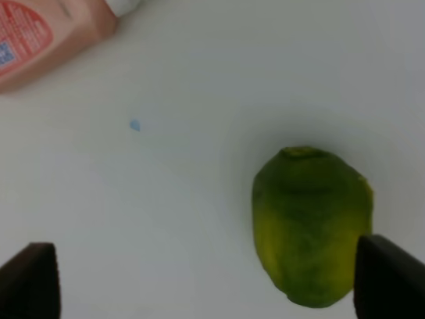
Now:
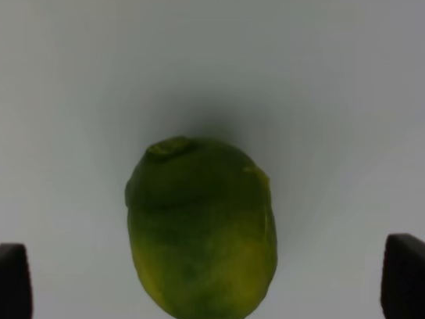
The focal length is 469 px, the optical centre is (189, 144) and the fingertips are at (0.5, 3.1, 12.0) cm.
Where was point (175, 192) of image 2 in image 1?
[305, 182]
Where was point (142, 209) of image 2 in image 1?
[278, 190]
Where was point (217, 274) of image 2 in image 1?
[327, 253]
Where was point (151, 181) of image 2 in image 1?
[285, 171]
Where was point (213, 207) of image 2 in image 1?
[333, 199]
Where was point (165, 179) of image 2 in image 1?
[297, 171]
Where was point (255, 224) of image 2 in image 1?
[362, 221]
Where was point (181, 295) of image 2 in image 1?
[294, 263]
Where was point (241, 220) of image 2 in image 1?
[353, 216]
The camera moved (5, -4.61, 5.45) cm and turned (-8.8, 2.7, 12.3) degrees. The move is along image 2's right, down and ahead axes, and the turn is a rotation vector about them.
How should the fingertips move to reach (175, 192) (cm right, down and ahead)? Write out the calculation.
In image 1: (305, 182)
Lens distortion: small
Without the rotation = (305, 182) rotated by (8.8, -2.7, -12.3) degrees = (280, 87)
Disparity in x = 280 - 175 = 105 px
Pixels from centre = 280 - 189 = 91 px
Depth = (focal length * move right - pixels from centre * move ahead) / disparity = (469 * 5 - 91 * 5.45) / 105 = (2345 - 495.95) / 105 = 1849.05 / 105 = 17.6 cm
Right of the camera = (x - centre x) * depth / focal length = (175 - 189) * 17.6 / 469 = -0.5 cm
Down from the camera = (y - centre y) * depth / focal length = (192 - 144) * 17.6 / 469 = 1.8 cm
From the fingertips = (right, down, depth) - fingertips = (-0.5, 1.8, 17.6) - (0.5, 3.1, 12.0) = (-1.0, -1.3, 5.6) cm
Between the fingers? no
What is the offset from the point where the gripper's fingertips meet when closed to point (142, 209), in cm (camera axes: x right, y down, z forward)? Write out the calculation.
In image 1: (278, 190)
Lens distortion: small
Without the rotation = (278, 190) rotated by (8.8, -2.7, -12.3) degrees = (255, 101)
Disparity in x = 255 - 142 = 113 px
Pixels from centre = 255 - 189 = 66 px
Depth = (focal length * move right - pixels from centre * move ahead) / disparity = (469 * 5 - 66 * 5.45) / 113 = (2345 - 359.7) / 113 = 1985.3 / 113 = 17.6 cm
Right of the camera = (x - centre x) * depth / focal length = (142 - 189) * 17.6 / 469 = -1.8 cm
Down from the camera = (y - centre y) * depth / focal length = (209 - 144) * 17.6 / 469 = 2.4 cm
From the fingertips = (right, down, depth) - fingertips = (-1.8, 2.4, 17.6) - (0.5, 3.1, 12.0) = (-2.3, -0.7, 5.6) cm
Between the fingers? no
